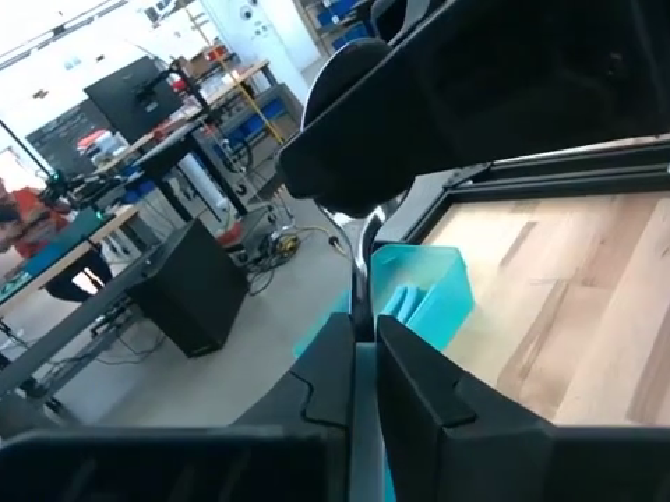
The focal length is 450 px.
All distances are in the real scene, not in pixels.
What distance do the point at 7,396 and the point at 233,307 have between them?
1.345 metres

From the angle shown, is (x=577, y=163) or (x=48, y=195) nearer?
(x=577, y=163)

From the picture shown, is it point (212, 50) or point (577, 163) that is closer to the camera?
point (577, 163)

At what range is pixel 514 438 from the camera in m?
0.042

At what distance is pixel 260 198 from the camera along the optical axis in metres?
3.952

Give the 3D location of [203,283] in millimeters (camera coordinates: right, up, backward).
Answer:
(-756, -188, -2566)

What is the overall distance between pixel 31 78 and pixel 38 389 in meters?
3.149

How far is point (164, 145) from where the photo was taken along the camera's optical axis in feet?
10.198

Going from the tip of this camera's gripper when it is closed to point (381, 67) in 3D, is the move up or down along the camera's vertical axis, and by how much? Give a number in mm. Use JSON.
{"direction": "up", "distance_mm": 59}

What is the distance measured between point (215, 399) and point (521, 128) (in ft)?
7.389

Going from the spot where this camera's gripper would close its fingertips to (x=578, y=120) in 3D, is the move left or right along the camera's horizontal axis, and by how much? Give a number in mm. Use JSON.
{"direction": "right", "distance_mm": 45}

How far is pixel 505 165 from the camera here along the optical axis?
2.190 feet

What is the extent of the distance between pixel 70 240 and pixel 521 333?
268.6 centimetres

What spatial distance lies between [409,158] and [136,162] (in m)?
3.528

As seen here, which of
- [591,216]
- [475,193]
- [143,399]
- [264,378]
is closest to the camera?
[591,216]

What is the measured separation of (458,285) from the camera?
476mm

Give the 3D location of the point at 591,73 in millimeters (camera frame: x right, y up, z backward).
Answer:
(53, 37, -95)

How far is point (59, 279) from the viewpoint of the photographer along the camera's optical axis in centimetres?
286.3

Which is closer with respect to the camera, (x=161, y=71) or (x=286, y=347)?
(x=286, y=347)

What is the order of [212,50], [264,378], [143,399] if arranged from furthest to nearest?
[212,50]
[143,399]
[264,378]

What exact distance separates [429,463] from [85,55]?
565.2 centimetres

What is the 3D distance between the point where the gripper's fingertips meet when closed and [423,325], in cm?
34.8

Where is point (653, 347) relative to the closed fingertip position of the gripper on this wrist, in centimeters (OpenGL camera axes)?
(24.4, -5.6, -24.9)

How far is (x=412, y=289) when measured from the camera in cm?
55.9

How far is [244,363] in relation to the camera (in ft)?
7.428

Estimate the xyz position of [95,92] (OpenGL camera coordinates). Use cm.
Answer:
(-147.4, 97.5, -273.1)

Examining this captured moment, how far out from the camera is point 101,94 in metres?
2.758
